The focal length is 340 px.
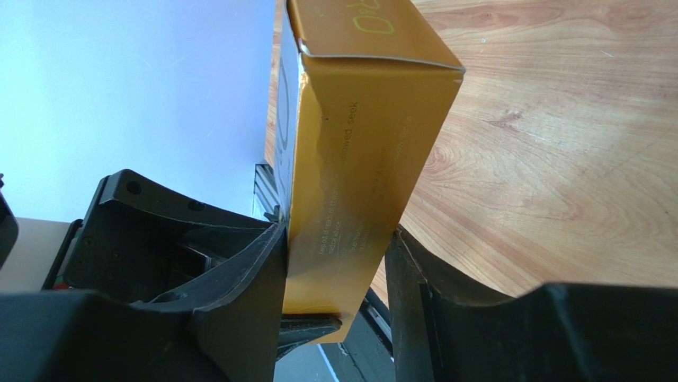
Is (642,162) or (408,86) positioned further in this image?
(642,162)

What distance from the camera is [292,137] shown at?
92 millimetres

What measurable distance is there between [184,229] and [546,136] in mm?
211

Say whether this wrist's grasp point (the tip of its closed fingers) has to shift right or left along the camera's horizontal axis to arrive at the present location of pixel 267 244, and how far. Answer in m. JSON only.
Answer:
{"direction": "left", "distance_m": 0.022}

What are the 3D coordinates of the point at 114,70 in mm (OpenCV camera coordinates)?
(-426, -230, 655)

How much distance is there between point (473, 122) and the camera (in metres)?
0.240

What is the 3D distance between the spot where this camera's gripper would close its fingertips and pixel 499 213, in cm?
13.1

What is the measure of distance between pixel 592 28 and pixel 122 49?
741 millimetres

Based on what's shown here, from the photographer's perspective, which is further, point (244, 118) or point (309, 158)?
point (244, 118)

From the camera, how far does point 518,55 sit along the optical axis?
0.682 feet

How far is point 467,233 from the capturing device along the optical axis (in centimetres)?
24.7

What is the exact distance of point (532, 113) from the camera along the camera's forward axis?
0.659 ft

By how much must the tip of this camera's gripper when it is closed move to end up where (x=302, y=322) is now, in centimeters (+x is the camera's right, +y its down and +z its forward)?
(-1.5, 4.7, 1.6)

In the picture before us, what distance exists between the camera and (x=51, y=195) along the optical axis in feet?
2.295

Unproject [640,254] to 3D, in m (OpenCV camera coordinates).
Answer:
(0.140, 0.030, 0.155)

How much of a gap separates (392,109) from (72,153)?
2.661ft

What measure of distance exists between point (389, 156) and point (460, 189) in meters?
0.176

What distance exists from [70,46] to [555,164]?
2.557ft

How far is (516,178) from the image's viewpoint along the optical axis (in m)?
0.211

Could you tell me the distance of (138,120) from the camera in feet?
2.317

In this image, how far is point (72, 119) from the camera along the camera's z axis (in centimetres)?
65.9

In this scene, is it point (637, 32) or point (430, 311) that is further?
point (637, 32)

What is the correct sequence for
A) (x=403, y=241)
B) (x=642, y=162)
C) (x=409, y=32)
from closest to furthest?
(x=409, y=32)
(x=403, y=241)
(x=642, y=162)

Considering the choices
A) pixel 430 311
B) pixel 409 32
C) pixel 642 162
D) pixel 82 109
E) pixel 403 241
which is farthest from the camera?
pixel 82 109

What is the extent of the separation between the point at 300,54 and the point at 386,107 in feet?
0.078

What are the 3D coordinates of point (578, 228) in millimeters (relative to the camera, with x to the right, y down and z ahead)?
(129, 21, 179)

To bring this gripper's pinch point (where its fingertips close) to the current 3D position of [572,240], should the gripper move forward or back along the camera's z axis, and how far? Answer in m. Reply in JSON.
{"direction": "forward", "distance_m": 0.032}
